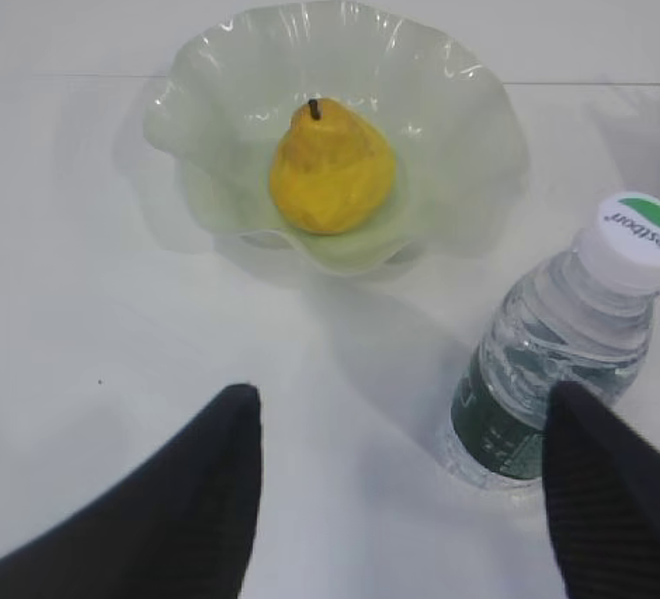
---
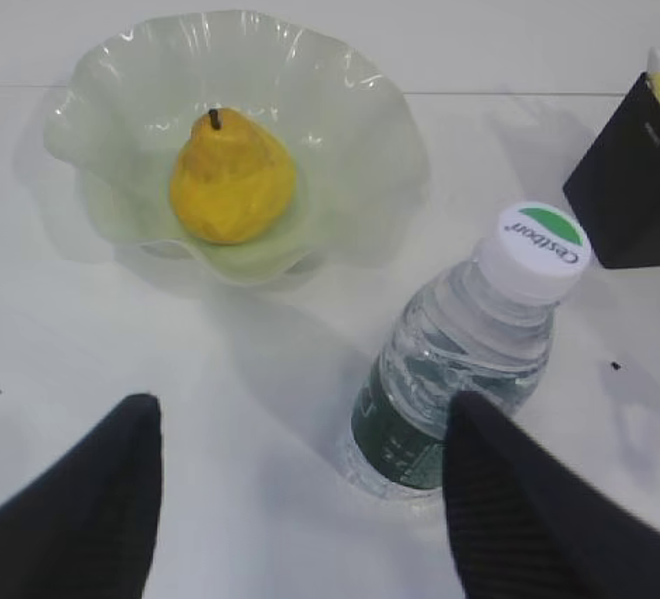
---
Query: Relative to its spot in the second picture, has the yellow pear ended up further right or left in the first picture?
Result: right
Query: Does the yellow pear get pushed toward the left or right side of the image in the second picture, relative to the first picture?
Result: left
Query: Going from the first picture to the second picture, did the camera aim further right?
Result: yes
